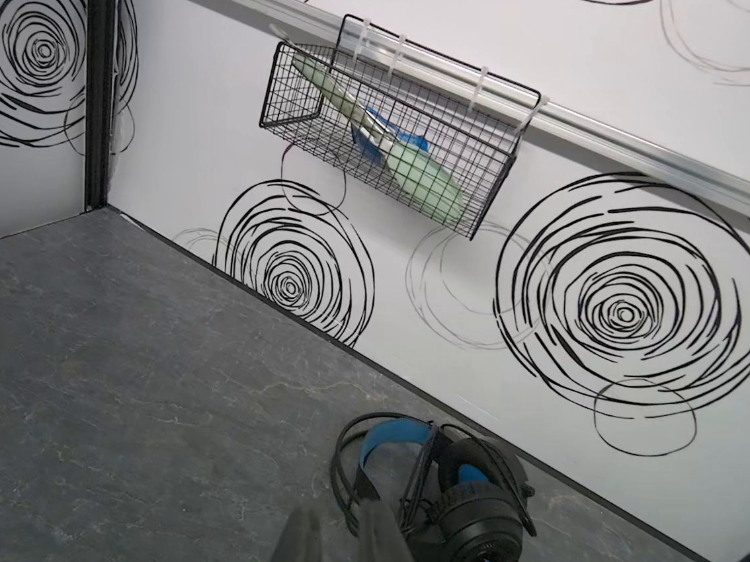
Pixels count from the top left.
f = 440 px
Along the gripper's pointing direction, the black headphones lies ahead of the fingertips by 21.0 cm.
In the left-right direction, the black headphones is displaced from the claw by 12.7 cm to the right.
